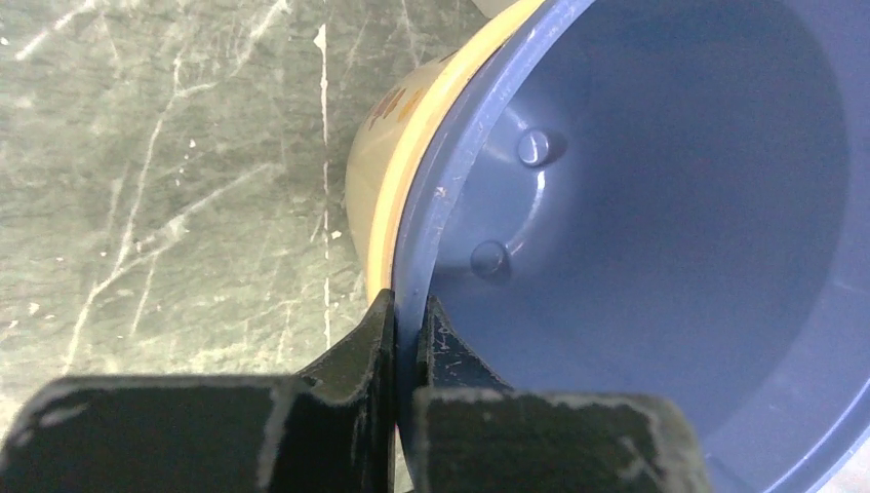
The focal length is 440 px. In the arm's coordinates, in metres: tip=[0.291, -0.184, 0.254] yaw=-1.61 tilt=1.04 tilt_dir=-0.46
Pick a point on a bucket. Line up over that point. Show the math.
Bucket: at (626, 211)
Going straight down, the gripper lands at: (252, 273)
Offset right in the picture ~ 0.171 m
Offset up in the picture ~ 0.044 m
Picture right, in the arm's axes = (cos(yaw), sin(yaw)) = (cos(-1.61), sin(-1.61)) = (-0.039, -0.999)
Picture up, in the arm's axes = (-sin(yaw), cos(yaw)) = (0.999, -0.039)
Move = offset right * picture right + offset up * picture up = 0.171 * (-0.039, -0.999) + 0.044 * (0.999, -0.039) = (0.037, -0.173) m
Goal = tip + move = (0.291, -0.184) + (0.037, -0.173) = (0.328, -0.357) m
Length of the move = sqrt(0.037**2 + (-0.173)**2) = 0.177 m
Lined up already (within 0.02 m)? 0.177 >= 0.02, so no
